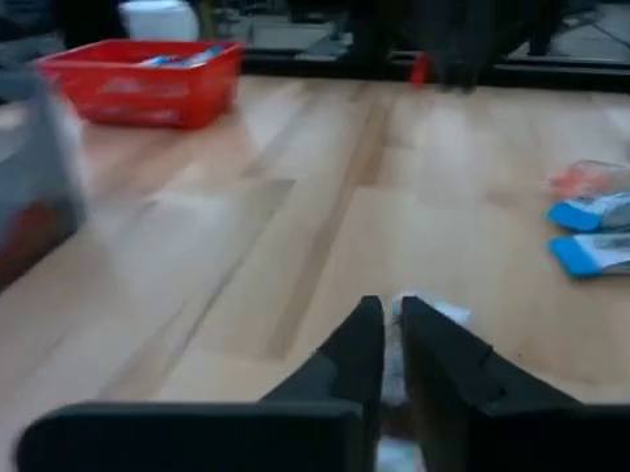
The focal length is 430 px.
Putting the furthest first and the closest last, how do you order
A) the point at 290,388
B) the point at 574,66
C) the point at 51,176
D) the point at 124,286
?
the point at 574,66, the point at 51,176, the point at 124,286, the point at 290,388

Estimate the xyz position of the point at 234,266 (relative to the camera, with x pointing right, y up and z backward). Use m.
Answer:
(-0.042, -0.016, -0.227)

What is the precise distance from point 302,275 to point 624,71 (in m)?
0.484

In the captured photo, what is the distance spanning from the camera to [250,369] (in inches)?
6.75

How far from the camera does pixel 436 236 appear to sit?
0.241 meters

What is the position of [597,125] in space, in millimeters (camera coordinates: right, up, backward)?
(265, 104, -374)

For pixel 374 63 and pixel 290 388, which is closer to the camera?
pixel 290 388

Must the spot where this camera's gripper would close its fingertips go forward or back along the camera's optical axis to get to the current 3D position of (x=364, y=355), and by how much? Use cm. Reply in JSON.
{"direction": "back", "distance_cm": 3.7}

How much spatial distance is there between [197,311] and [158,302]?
0.022 m

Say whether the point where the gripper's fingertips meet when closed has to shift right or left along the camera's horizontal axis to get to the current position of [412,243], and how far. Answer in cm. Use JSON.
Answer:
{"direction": "right", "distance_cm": 3.5}

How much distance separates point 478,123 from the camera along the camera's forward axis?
38.9 centimetres

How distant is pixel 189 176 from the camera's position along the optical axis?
32.0 cm

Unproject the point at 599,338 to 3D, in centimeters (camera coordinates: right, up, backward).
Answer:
(12.2, -4.4, -17.0)

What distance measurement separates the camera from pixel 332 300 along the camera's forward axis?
201 millimetres

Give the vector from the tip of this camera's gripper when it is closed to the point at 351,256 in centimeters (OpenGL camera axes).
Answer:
(0.0, 0.9, -12.2)

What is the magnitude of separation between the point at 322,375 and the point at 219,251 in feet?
0.599

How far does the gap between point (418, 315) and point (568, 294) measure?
0.145 m

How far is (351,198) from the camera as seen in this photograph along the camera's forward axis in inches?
11.12

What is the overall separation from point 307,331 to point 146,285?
8.9 centimetres

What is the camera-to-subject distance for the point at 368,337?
7.9cm

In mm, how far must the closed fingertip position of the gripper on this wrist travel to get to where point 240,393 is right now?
82

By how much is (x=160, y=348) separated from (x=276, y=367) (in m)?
0.051

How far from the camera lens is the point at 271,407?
0.117 ft

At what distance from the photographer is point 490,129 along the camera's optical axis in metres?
0.375

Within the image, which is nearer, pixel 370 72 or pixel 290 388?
pixel 290 388

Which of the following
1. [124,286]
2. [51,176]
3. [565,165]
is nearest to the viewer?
[124,286]

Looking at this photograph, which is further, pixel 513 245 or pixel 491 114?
pixel 491 114
